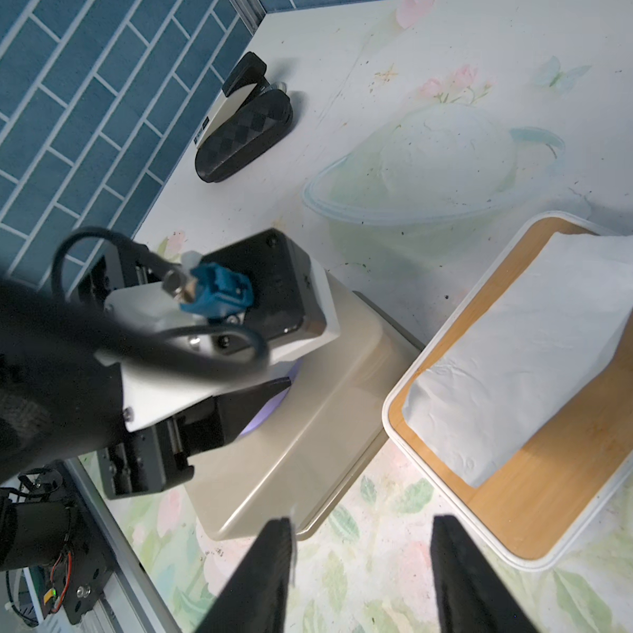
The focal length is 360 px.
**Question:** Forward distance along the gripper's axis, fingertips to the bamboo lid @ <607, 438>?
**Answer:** About 82 millimetres.

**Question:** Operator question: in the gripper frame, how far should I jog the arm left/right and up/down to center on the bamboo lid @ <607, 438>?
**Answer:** Right: 134 millimetres, then down: 45 millimetres.

